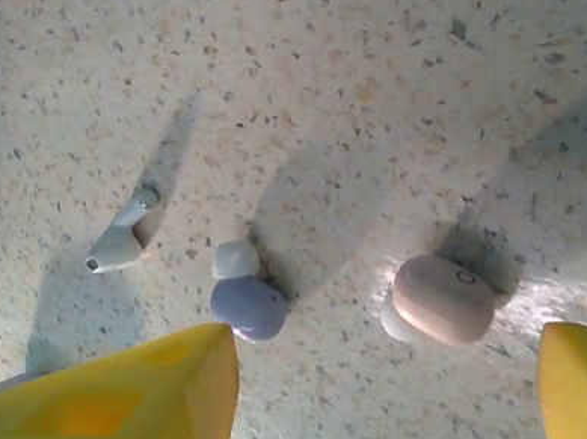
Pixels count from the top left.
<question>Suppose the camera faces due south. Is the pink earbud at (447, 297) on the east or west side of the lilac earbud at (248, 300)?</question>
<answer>west</answer>
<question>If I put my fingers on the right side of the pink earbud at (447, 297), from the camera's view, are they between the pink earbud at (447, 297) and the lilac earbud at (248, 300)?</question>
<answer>no</answer>
